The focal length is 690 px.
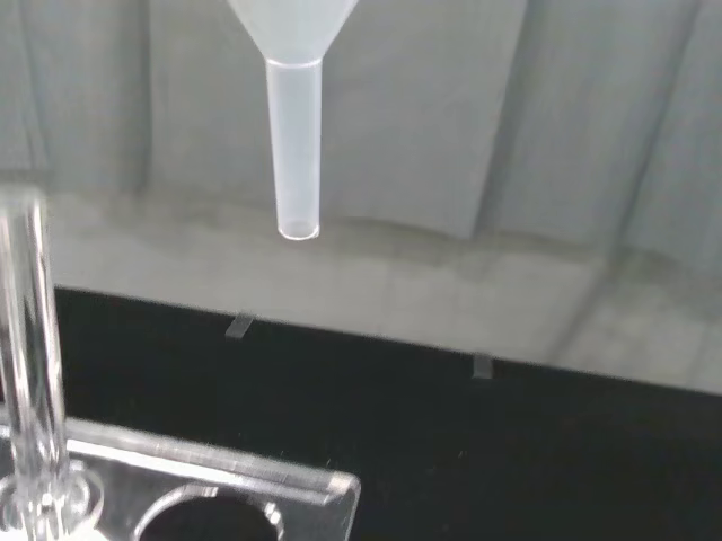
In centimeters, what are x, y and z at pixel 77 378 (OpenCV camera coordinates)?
(-24.2, 9.0, 58.8)

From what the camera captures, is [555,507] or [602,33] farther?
[602,33]

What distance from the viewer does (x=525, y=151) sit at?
0.66 metres

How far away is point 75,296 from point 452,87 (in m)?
0.43

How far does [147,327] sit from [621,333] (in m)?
0.55

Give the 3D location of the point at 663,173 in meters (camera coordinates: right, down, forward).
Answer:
(0.283, -0.094, 0.657)

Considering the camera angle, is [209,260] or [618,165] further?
[209,260]

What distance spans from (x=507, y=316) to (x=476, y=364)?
0.20 metres

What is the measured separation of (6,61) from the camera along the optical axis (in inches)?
27.09

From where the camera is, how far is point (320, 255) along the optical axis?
86.5 centimetres

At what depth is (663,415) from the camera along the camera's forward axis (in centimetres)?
63.8

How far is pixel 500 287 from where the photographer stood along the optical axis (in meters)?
0.84

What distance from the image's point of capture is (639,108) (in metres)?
0.61

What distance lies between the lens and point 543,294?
2.753ft

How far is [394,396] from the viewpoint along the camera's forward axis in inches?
24.18

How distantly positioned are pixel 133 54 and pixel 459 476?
481 mm

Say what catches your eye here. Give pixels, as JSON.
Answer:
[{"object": "stem", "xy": [296, 147]}]

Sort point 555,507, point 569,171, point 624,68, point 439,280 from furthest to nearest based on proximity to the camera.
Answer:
1. point 439,280
2. point 569,171
3. point 624,68
4. point 555,507
